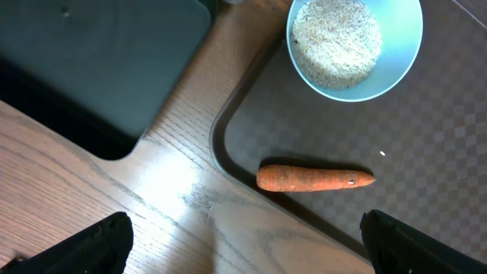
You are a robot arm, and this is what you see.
Find: distance between gripper tips and the small orange carrot at pixel x=279, y=178. Tell me briefly.
16.0cm.
Distance from the jaw tips to the light blue cup at pixel x=398, y=14 along the approach axis? Answer in a sentence.
The light blue cup at pixel x=398, y=14 is 18.2cm ahead.
Vertically, in the tool's frame, how far is it from the tool tip's line to the light blue cup at pixel x=398, y=14? Tell me briefly.
Roughly 7.5cm up.
